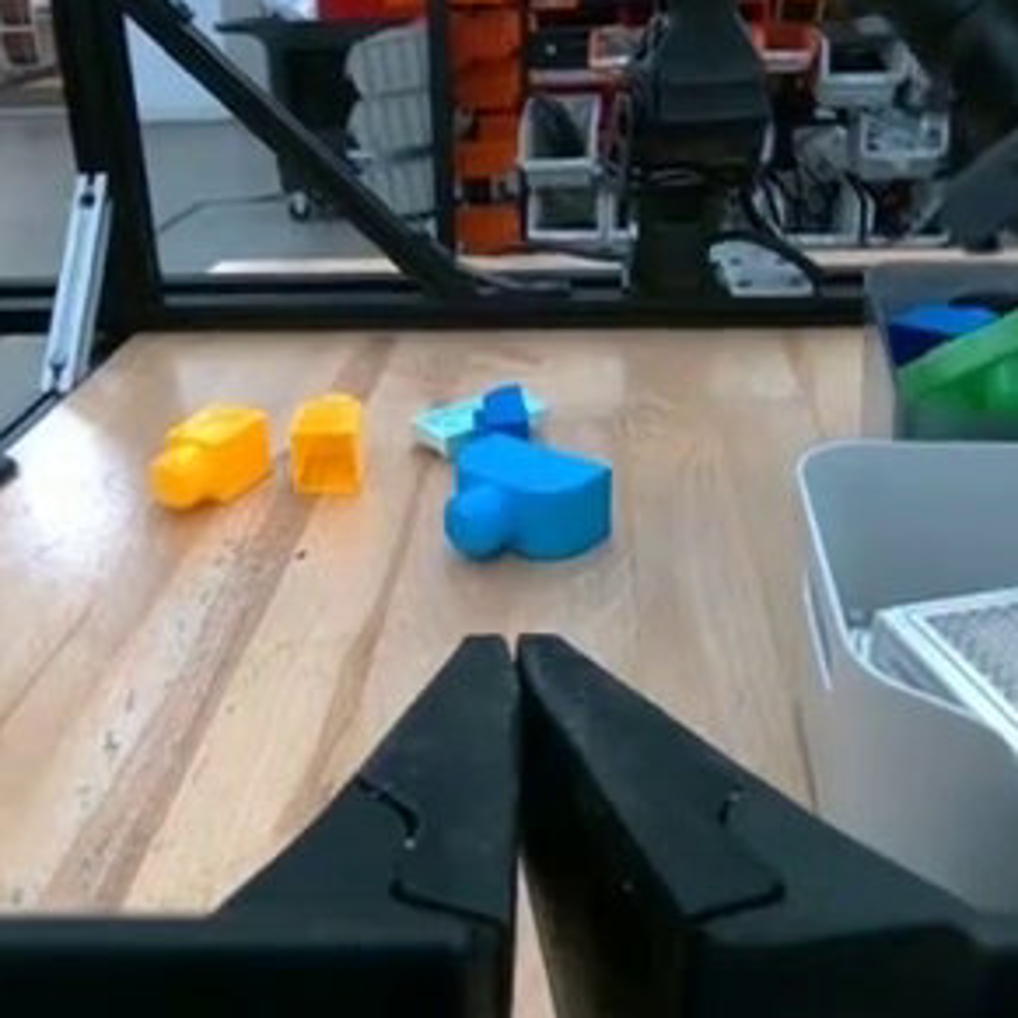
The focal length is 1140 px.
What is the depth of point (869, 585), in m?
0.357
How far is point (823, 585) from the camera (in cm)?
29.0
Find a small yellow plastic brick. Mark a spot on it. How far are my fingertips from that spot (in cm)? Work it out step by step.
Where the fingertips would meet: at (504, 677), depth ≈ 10.9 cm
Small yellow plastic brick: at (330, 421), depth ≈ 53.7 cm
Forward = object depth - fingertip depth = 53.7 - 10.9 = 42.8 cm
Right of the fingertips ≈ -4.0 cm
Down from the fingertips ≈ -4.8 cm
Straight-line distance = √(forward² + right² + down²) = √(42.8² + (-4.0)² + (-4.8)²) = 43.3 cm
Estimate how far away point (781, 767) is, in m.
0.344
